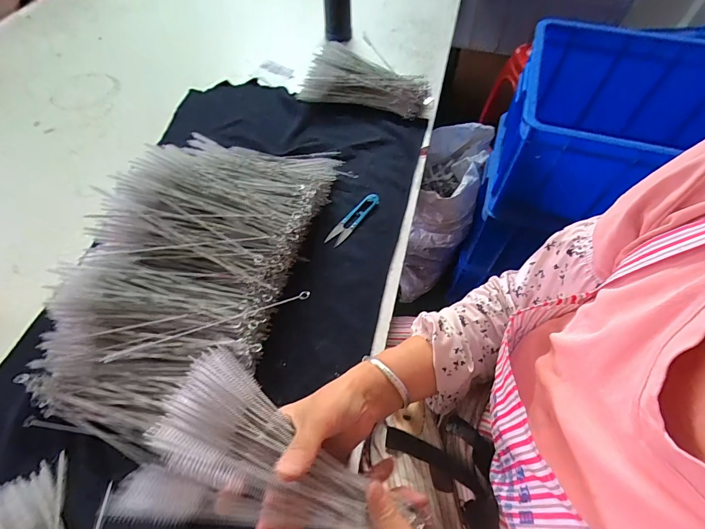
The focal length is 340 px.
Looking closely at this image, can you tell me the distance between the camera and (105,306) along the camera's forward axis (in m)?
0.40

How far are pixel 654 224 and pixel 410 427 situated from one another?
32.2 cm

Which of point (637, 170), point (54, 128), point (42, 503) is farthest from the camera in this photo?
point (54, 128)

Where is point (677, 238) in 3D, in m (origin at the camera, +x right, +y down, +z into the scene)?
(0.187, -0.015, 0.198)

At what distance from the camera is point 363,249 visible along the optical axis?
1.749 feet

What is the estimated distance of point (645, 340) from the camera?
18.9 cm

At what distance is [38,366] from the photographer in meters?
0.39

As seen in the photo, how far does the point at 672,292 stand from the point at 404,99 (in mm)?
601

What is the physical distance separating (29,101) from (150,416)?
85.0 centimetres

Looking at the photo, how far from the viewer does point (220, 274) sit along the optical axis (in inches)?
16.66

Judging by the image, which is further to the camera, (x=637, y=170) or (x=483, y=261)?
(x=483, y=261)

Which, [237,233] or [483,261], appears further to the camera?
[483,261]

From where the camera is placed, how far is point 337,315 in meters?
0.47

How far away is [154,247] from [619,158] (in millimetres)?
735

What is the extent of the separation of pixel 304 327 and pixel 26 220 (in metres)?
0.54

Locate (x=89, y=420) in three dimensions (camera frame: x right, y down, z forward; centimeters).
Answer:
(-29.5, 17.5, 38.6)

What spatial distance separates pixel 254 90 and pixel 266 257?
534mm

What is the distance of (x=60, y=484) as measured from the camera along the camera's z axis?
353mm

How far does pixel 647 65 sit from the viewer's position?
2.557ft

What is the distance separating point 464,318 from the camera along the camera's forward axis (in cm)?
36.0

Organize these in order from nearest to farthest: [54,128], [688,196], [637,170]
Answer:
[688,196], [637,170], [54,128]

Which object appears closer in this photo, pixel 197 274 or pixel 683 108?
pixel 197 274

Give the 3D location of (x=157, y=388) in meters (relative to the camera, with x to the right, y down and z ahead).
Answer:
(-0.214, 0.136, 0.379)
